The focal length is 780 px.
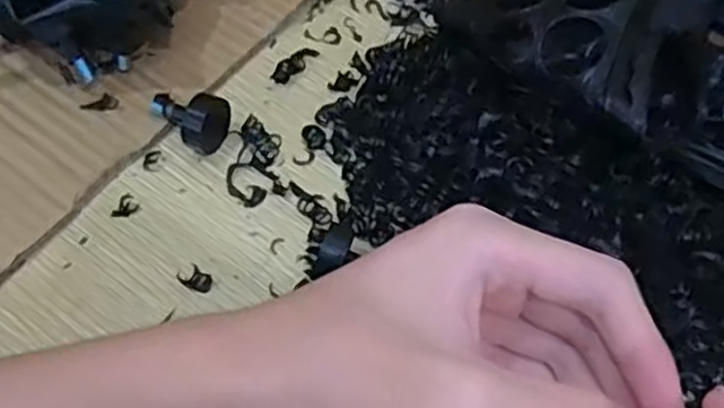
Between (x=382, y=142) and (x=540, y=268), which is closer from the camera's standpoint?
(x=540, y=268)

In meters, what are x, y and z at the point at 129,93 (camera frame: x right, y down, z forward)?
(-0.106, -0.051, 0.349)

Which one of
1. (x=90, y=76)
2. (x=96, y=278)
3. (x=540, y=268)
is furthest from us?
(x=90, y=76)

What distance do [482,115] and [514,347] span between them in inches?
4.40

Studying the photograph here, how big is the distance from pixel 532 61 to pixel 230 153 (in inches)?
5.21

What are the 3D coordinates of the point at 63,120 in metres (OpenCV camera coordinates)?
(-0.133, -0.037, 0.338)

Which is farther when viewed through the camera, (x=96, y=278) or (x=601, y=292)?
(x=96, y=278)

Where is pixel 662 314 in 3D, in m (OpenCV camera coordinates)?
(0.112, 0.042, 0.303)

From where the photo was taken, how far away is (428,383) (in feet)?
0.636

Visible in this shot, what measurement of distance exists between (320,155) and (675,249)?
149 mm

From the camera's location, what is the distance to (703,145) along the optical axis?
332 mm

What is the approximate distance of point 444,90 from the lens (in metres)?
0.341

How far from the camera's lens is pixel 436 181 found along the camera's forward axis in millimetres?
328

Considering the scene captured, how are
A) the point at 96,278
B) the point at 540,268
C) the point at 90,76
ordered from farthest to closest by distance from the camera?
1. the point at 90,76
2. the point at 96,278
3. the point at 540,268

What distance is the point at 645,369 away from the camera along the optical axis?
22.3 cm

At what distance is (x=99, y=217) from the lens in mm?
318

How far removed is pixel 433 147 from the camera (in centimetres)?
33.6

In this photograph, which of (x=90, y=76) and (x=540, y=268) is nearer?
(x=540, y=268)

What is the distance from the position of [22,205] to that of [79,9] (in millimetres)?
87

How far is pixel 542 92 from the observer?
1.067 ft

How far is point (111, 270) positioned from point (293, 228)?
0.252ft

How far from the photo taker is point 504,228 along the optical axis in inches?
8.78

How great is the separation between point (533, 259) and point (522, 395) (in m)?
0.042
